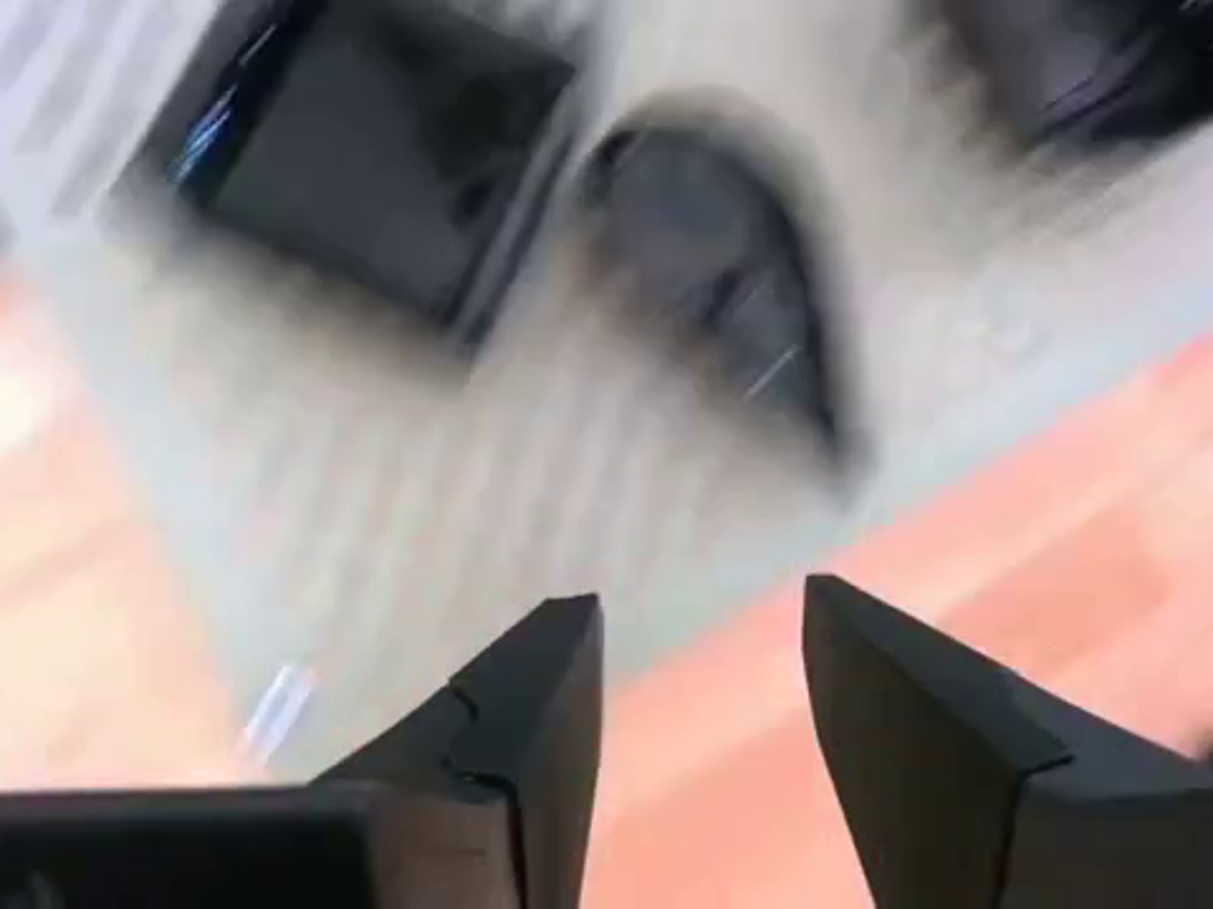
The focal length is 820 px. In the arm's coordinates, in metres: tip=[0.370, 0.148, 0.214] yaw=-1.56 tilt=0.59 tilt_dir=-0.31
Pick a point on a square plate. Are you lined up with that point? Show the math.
Square plate: at (372, 152)
Spot straight below the gripper: (604, 616)
Gap right in the image ~ -0.049 m
Gap up in the image ~ 0.082 m
Image right, in the arm's axes = (cos(yaw), sin(yaw)) = (cos(-1.56), sin(-1.56)) = (0.011, -1.000)
Image up, in the arm's axes = (-sin(yaw), cos(yaw)) = (1.000, 0.011)
Move = gap right * image right + gap up * image up = -0.049 * (0.011, -1.000) + 0.082 * (1.000, 0.011) = (0.081, 0.050) m
Goal = tip + move = (0.370, 0.148) + (0.081, 0.050) = (0.451, 0.198) m
Distance to move = sqrt(0.081**2 + 0.050**2) = 0.095 m
Lined up (within 0.02 m)? 0.095 >= 0.02, so no
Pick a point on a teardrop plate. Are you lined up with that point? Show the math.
Teardrop plate: at (726, 253)
Spot straight below the gripper: (604, 616)
Gap right in the image ~ 0.026 m
Gap up in the image ~ 0.081 m
Image right, in the arm's axes = (cos(yaw), sin(yaw)) = (cos(-1.56), sin(-1.56)) = (0.011, -1.000)
Image up, in the arm's axes = (-sin(yaw), cos(yaw)) = (1.000, 0.011)
Move = gap right * image right + gap up * image up = 0.026 * (0.011, -1.000) + 0.081 * (1.000, 0.011) = (0.081, -0.025) m
Goal = tip + move = (0.370, 0.148) + (0.081, -0.025) = (0.451, 0.123) m
Distance to move = sqrt(0.081**2 + (-0.025)**2) = 0.085 m
Lined up (within 0.02 m)? 0.085 >= 0.02, so no
